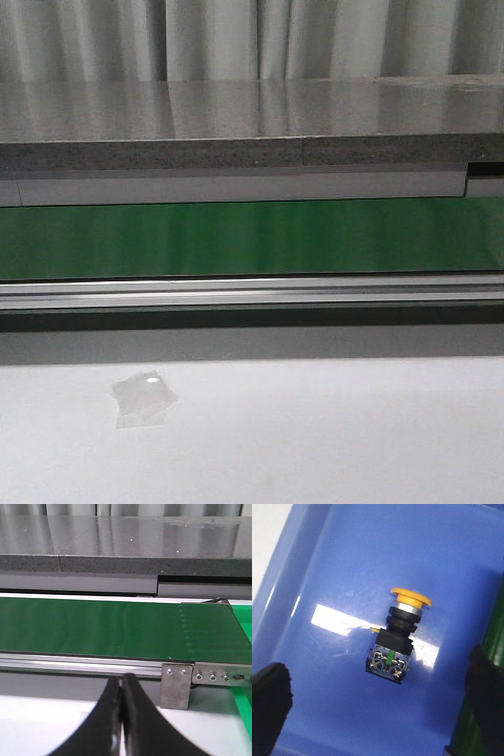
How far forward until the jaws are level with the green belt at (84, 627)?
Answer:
0.232 m ahead.
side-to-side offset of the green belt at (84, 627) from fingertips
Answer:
0.051 m left, roughly.
